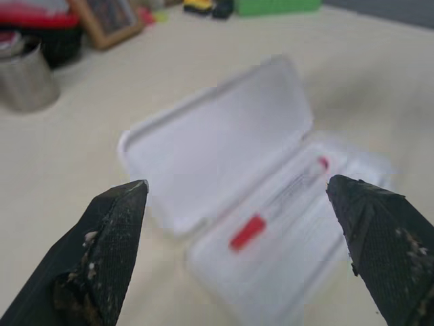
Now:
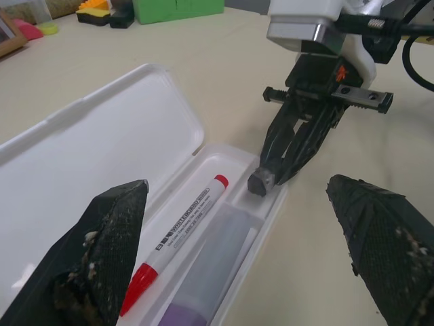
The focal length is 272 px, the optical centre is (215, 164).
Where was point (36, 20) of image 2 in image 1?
[152, 7]
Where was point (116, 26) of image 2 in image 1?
[218, 15]
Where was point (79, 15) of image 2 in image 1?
[186, 6]
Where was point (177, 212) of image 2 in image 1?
[282, 181]
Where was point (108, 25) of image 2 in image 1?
[210, 14]
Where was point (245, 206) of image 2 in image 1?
hidden
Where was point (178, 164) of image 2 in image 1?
[283, 143]
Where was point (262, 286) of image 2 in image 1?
hidden
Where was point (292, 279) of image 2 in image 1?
hidden
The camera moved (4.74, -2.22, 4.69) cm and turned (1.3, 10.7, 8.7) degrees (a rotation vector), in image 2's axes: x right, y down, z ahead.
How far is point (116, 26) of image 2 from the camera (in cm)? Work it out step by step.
Match in image 1: (218, 15)
Lens distortion: small
With the camera's turn undone = (218, 15) rotated by (-1.3, -10.7, -8.7) degrees = (145, 25)
Disparity in x = 145 − 116 = 29 px
Pixels from centre = 145 − 215 = -70 px
Depth = (focal length × move right − pixels from centre × move ahead) / disparity = (272 × 4.74 − (-70) × 4.69) / 29 = (1289.28 − (-328.3)) / 29 = 1617.58 / 29 = 55.8 cm
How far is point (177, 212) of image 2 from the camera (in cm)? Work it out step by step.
Match in image 1: (282, 181)
Lens distortion: small
With the camera's turn undone = (282, 181) rotated by (-1.3, -10.7, -8.7) degrees = (232, 180)
Disparity in x = 232 − 177 = 55 px
Pixels from centre = 232 − 215 = 17 px
Depth = (focal length × move right − pixels from centre × move ahead) / disparity = (272 × 4.74 − 17 × 4.69) / 55 = (1289.28 − 79.73) / 55 = 1209.55 / 55 = 22.0 cm
